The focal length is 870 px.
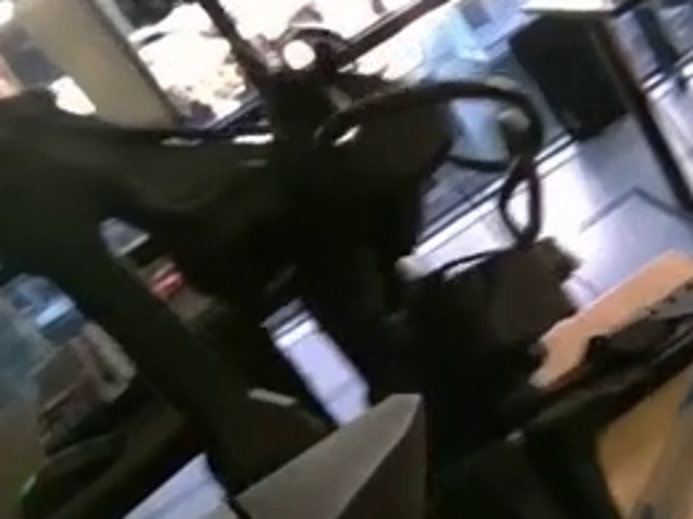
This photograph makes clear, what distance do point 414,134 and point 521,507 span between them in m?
0.147

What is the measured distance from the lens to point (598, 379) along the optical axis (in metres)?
0.709

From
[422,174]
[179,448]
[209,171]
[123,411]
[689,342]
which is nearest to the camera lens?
[422,174]

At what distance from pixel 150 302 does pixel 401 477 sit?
562mm

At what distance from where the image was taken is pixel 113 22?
1053 millimetres

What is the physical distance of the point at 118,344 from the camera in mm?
648

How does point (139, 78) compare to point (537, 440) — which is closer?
point (537, 440)

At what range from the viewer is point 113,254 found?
61.6 centimetres

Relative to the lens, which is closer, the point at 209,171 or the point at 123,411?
the point at 209,171

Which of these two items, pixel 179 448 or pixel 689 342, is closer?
pixel 689 342

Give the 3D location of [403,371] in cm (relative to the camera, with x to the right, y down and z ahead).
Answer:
(2.5, 4.6, 36.0)

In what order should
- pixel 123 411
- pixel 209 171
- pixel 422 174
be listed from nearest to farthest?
1. pixel 422 174
2. pixel 209 171
3. pixel 123 411

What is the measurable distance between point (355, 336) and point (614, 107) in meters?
3.345

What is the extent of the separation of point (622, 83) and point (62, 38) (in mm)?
1810

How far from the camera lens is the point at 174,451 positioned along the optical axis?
3.488 feet

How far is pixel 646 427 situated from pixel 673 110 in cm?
310.8

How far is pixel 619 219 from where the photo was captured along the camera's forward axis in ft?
9.678

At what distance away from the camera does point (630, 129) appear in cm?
348.0

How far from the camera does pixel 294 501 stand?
3.02 inches

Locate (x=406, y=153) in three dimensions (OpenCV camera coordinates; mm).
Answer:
(24, -40, 333)

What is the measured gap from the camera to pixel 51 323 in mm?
3751

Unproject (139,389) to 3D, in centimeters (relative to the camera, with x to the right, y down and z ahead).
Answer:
(-25.5, 16.8, 118.9)

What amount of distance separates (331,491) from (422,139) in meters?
0.270
